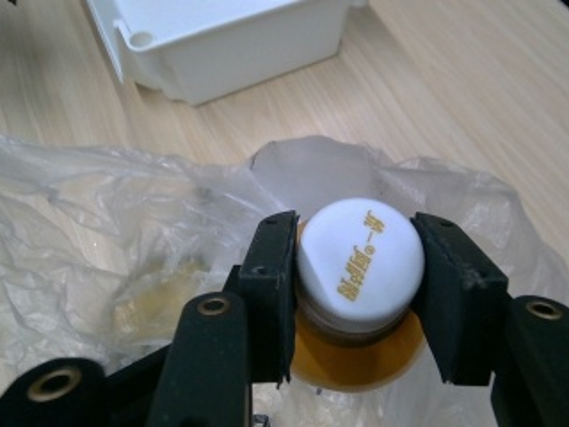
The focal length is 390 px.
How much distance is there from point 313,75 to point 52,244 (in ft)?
0.82

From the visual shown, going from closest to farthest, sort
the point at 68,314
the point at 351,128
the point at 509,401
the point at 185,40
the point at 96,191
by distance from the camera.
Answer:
the point at 509,401 < the point at 68,314 < the point at 96,191 < the point at 185,40 < the point at 351,128

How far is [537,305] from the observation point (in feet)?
0.21

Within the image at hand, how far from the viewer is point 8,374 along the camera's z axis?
258 millimetres

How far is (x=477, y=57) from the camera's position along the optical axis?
14.11 inches

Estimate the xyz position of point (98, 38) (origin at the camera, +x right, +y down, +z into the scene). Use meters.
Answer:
(-0.176, -0.167, 0.381)

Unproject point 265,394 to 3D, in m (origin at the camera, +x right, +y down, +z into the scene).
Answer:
(-0.011, 0.113, 0.242)

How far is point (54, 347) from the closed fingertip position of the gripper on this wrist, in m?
0.16

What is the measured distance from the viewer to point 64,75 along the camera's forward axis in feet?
1.19

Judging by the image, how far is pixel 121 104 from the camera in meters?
0.35

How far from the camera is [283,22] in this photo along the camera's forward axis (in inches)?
11.55

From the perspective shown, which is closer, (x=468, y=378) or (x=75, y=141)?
(x=468, y=378)

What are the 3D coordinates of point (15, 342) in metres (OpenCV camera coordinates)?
(-0.126, 0.060, 0.191)

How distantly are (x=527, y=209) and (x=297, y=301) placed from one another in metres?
0.28

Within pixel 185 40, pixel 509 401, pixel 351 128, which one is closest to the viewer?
pixel 509 401

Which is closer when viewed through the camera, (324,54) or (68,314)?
(68,314)

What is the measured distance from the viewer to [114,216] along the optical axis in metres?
0.23

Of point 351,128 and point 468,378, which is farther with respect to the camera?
point 351,128

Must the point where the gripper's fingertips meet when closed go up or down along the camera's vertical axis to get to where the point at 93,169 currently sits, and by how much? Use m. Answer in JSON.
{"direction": "up", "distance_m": 0.030}

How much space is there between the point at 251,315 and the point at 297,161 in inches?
5.89

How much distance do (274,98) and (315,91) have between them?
0.04 m

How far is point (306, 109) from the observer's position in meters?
0.34

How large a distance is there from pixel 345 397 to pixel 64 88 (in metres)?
0.34

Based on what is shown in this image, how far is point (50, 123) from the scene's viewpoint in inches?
13.39

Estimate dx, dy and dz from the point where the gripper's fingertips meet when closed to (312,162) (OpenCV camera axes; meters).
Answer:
(-0.003, -0.034, 0.099)

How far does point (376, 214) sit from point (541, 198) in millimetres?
276

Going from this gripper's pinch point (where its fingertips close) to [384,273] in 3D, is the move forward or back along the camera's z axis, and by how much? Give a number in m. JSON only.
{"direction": "back", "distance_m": 0.028}
